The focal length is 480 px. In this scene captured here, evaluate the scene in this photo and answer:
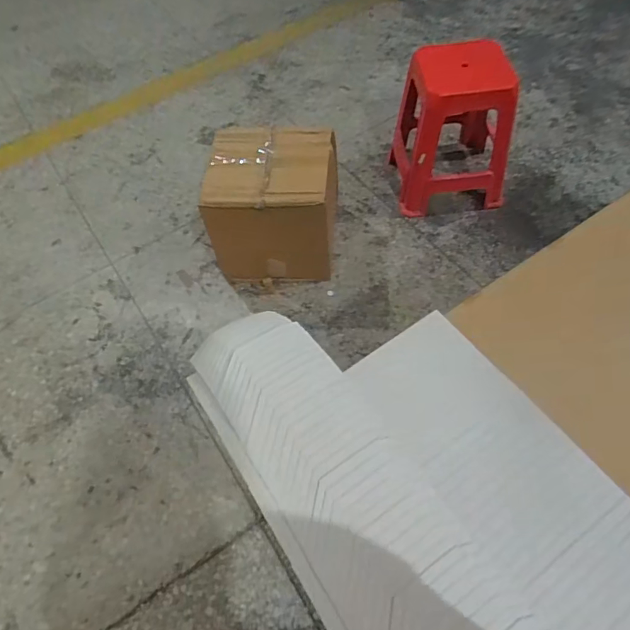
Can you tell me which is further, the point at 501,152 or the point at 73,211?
the point at 73,211

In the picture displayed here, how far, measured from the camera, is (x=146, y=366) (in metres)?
1.493

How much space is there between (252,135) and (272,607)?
132.4 cm

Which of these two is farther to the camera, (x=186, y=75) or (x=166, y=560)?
(x=186, y=75)

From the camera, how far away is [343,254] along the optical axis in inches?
65.53

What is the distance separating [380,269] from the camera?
1623 mm

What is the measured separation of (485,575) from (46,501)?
1.208 metres

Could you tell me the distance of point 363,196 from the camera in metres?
1.804

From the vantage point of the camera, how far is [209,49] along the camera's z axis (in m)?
2.345

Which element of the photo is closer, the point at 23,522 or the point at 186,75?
the point at 23,522

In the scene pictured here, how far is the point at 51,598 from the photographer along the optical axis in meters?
1.158

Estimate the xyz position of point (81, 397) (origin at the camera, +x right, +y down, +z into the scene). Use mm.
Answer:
(-703, 248, 1444)

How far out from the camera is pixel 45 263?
1727mm

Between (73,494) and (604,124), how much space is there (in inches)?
89.80

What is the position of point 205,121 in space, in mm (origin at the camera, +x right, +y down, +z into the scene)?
(-467, -829, 2050)

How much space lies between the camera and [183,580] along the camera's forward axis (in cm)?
116.7

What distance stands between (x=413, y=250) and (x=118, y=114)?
148.6cm

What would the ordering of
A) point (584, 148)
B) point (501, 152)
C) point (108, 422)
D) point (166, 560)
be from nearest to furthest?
point (166, 560) < point (108, 422) < point (501, 152) < point (584, 148)

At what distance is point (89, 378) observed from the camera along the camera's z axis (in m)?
1.483

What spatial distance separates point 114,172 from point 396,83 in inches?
51.07

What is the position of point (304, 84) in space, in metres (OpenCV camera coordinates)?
(-0.047, -1.043, 2.166)

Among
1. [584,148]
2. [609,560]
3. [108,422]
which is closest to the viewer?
[609,560]

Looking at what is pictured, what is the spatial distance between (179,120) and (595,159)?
1.680 m
